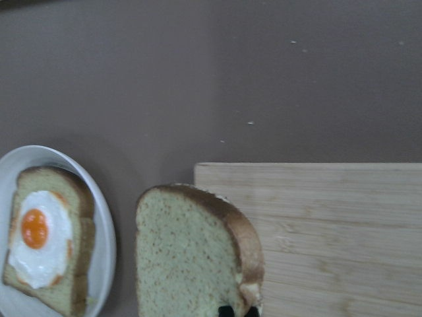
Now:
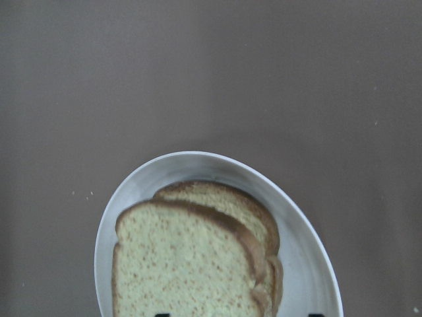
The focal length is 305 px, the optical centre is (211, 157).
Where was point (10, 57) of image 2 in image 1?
out of view
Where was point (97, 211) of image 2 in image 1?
hidden
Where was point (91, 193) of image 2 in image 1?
hidden
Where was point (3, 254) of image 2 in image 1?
out of view
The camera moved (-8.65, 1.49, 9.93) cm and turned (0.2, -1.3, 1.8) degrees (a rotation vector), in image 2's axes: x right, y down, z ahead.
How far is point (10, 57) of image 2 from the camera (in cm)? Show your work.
In image 1: out of view, so can't triangulate
Depth ≈ 37.7 cm
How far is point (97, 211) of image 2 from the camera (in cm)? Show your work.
In image 1: hidden, so can't triangulate
Depth ≈ 30.5 cm
